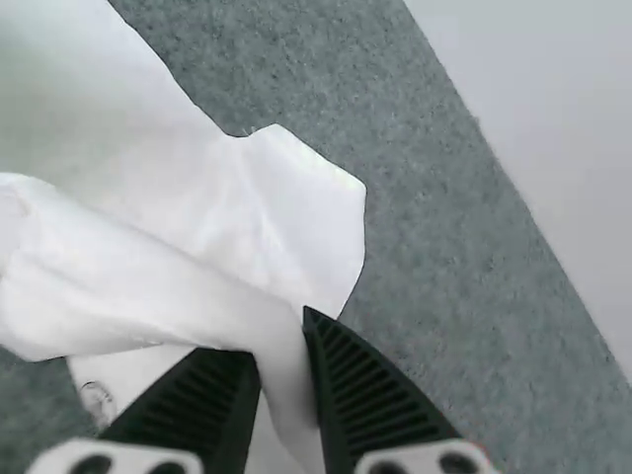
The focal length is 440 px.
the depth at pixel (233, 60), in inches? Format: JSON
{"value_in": 12.4}
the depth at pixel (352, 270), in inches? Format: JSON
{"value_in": 11.8}
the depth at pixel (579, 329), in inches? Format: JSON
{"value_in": 18.8}
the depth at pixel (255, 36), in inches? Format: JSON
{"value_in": 12.9}
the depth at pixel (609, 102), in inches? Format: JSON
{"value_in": 15.1}
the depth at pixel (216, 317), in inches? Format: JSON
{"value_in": 4.6}
